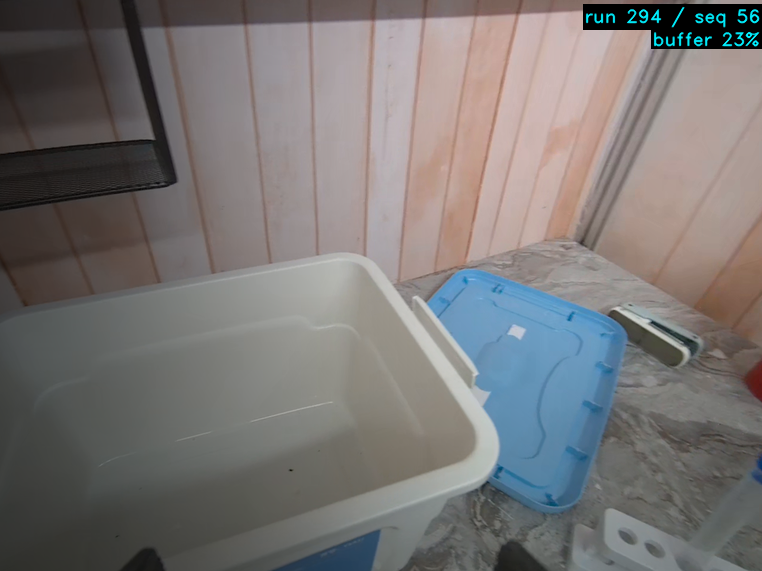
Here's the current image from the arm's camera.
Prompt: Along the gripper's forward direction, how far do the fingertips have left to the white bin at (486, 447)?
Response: 4.6 inches.

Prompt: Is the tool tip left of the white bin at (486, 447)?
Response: Yes.

